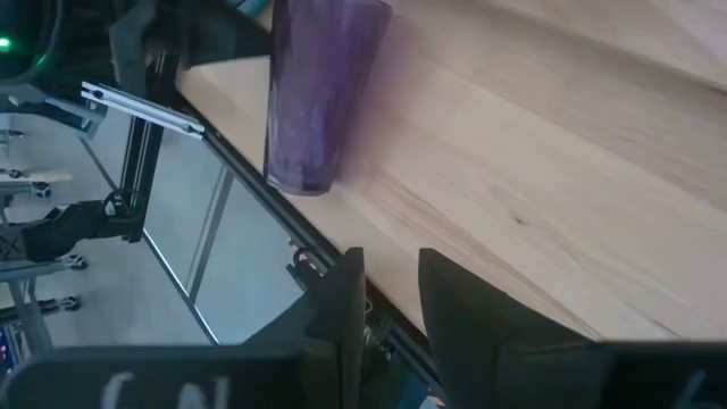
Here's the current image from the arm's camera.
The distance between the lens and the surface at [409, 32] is 28.2 centimeters.
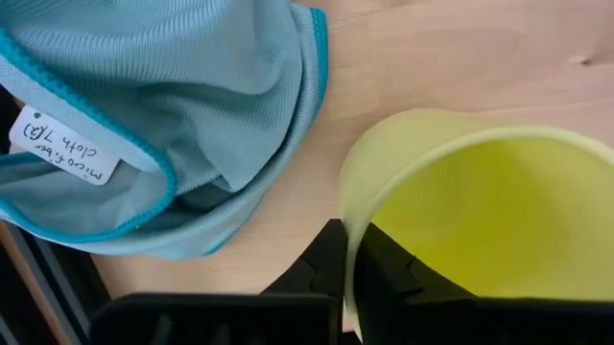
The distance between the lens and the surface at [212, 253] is 20.2 centimeters.
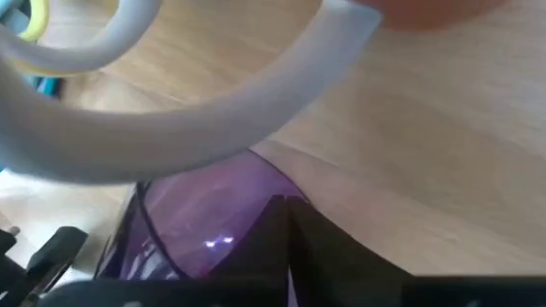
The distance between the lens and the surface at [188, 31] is 19.0 centimeters.
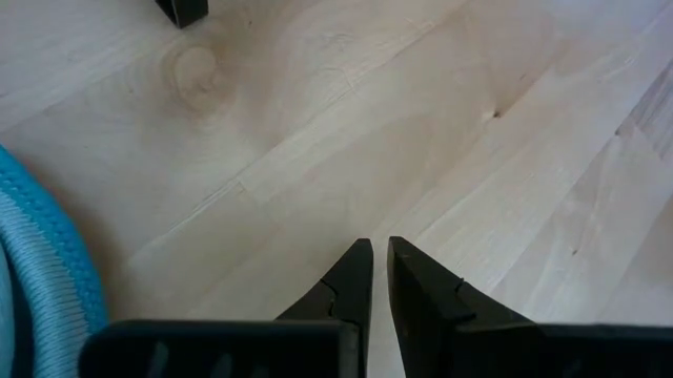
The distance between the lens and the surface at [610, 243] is 15.9 centimeters.
